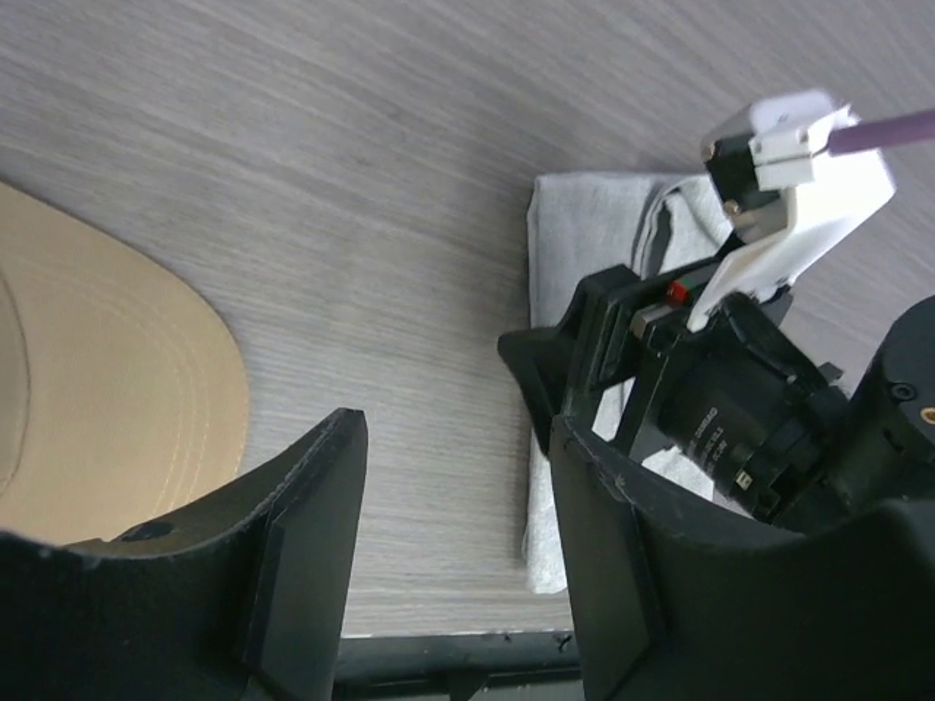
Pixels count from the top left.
<question>From where this photo was taken, how far away is the cloth near (595,222)? Roughly is fine. Reply in plain English.</question>
<answer>I'd estimate 0.34 metres.</answer>
<question>What's the left-right separation from the fingertips to the tan cap? Roughly is fine. Reply in plain English.</question>
<answer>Probably 0.13 metres left.</answer>
<question>Does the TCP fall short of the tan cap after 0.1 metres along its heading?</question>
<answer>no</answer>
<question>Gripper needs to go left or right to reach the cloth near (595,222)? Reply in plain English.</question>
<answer>The cloth near (595,222)? right.</answer>
